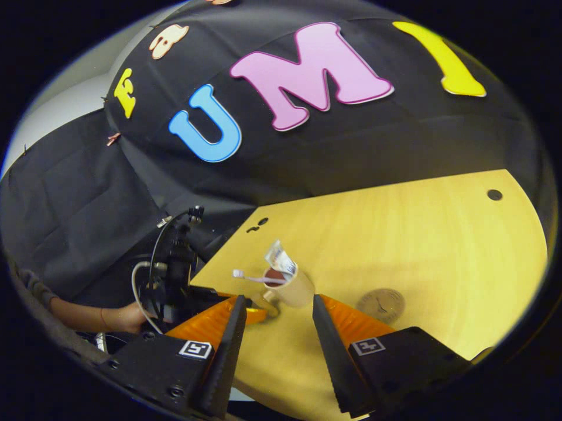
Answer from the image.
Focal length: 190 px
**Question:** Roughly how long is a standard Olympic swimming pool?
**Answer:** A standard Olympic swimming pool is 50 metres long.

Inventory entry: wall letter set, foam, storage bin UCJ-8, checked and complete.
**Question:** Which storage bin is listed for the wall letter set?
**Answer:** The wall letter set is listed in storage bin UCJ-8.

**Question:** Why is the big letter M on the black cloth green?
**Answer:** The letter M is actually pink, not green.

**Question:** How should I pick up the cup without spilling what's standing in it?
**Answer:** Keep it upright and grip it gently.

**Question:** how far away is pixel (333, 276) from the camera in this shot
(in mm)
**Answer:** Approx. 398 millimeters.

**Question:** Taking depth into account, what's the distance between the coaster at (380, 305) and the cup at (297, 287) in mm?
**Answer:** Approx. 170 millimeters.

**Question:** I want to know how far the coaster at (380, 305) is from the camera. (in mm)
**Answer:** Approx. 270 millimeters.

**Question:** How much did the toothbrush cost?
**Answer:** The photo can't tell me that.

